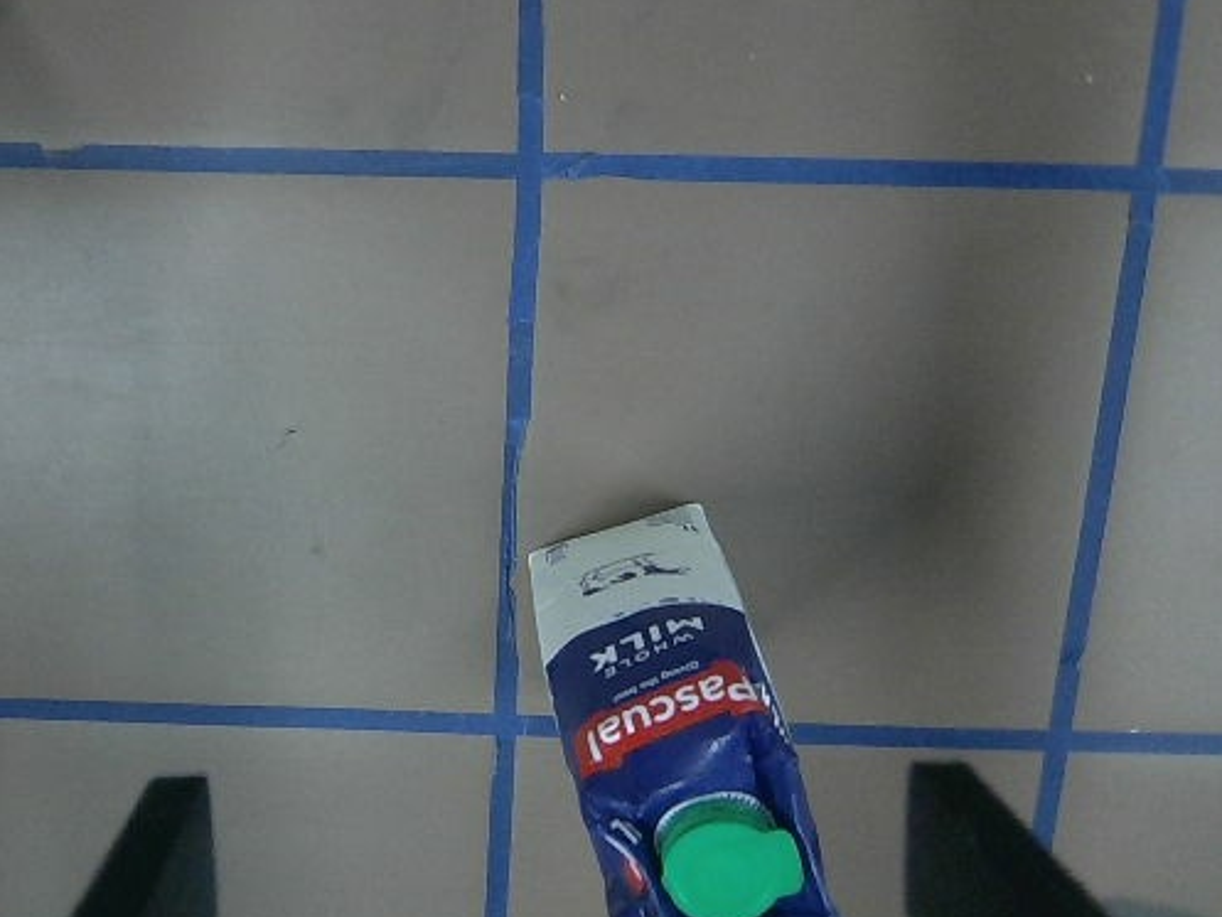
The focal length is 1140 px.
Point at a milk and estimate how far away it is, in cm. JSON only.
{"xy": [682, 738], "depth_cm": 30.4}
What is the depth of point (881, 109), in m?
0.431
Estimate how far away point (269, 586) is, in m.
0.482
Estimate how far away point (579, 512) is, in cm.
47.1
